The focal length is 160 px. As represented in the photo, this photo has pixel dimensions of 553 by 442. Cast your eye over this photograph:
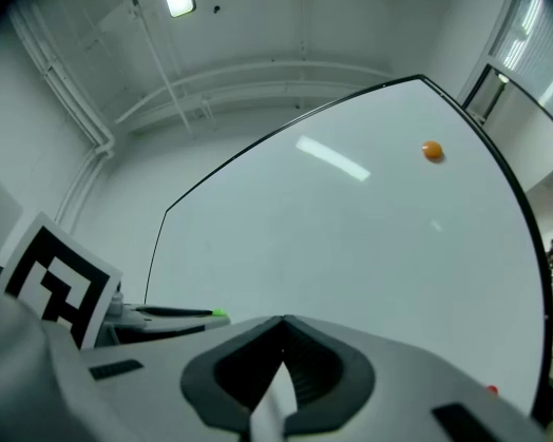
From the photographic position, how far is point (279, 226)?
274mm

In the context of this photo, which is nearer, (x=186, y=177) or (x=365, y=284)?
(x=365, y=284)

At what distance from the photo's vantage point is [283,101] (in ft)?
6.387

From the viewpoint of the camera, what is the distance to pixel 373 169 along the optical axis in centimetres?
20.9

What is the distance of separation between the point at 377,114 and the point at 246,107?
7.657ft

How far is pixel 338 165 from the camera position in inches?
9.88

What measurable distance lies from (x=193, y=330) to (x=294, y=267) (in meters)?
0.152

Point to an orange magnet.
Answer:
[431,151]

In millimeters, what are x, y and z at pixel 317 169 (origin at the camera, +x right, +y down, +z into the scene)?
(72, -93, 275)

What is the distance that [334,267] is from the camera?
0.190m

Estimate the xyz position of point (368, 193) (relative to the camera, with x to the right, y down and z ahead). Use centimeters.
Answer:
(12.7, -4.0, 20.0)

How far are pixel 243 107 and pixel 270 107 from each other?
1.261ft

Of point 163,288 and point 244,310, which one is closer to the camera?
point 244,310

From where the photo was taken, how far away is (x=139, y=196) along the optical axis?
4.778 feet

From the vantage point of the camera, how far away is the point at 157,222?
129.9cm

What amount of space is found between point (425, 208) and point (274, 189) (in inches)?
10.03

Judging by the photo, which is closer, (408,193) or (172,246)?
(408,193)

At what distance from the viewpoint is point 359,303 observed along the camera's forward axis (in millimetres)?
154
